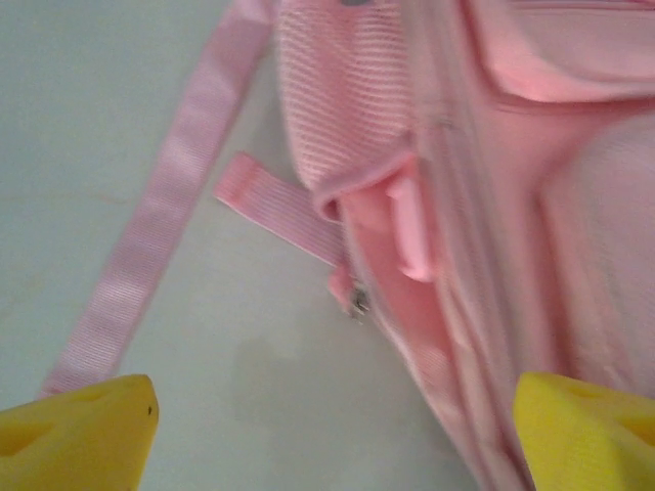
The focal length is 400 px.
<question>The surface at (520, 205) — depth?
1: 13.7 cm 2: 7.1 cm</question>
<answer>1: 13.7 cm</answer>
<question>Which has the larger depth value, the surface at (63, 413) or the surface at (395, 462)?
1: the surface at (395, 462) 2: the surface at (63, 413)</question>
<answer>1: the surface at (395, 462)</answer>
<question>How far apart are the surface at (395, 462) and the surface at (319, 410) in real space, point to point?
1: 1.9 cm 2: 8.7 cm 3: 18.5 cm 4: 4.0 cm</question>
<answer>4: 4.0 cm</answer>
